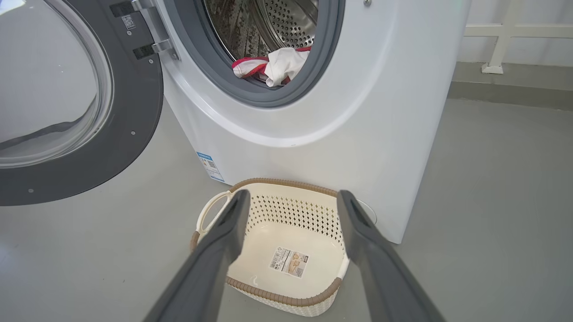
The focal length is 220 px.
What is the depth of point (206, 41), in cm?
44.6
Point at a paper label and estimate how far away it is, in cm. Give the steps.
Location: (289, 260)
Edge pixels: (273, 256), (305, 267)
Size in pixels = √((305 - 273)² + (267 - 256)²) = 34 px
Physical size ≈ 8.3 cm
Depth = focal length · physical size / size in pixels = 220 · 8.3 / 34 = 53.7 cm
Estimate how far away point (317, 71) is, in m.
0.317
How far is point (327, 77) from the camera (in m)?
0.320
